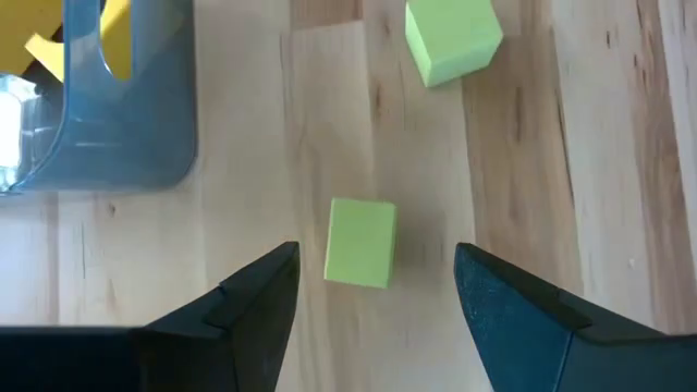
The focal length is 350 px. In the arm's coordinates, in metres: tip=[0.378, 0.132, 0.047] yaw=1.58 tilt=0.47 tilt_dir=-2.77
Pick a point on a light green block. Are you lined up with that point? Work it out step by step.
Light green block: at (359, 242)
Where the gripper would land: (391, 253)
Error right in the image ≈ -0.013 m
Error up in the image ≈ 0.004 m
Image right, in the arm's axes = (cos(yaw), sin(yaw)) = (cos(1.58), sin(1.58)) = (-0.009, 1.000)
Image up, in the arm's axes = (-sin(yaw), cos(yaw)) = (-1.000, -0.009)
Move = error right · image right + error up · image up = -0.013 · (-0.009, 1.000) + 0.004 · (-1.000, -0.009) = (-0.004, -0.013) m
New position = tip + move = (0.378, 0.132) + (-0.004, -0.013) = (0.374, 0.119) m
Length of the move = √((-0.004)² + (-0.013)²) = 0.014 m
Lined up (within 0.02 m)? 0.014 < 0.02, so yes
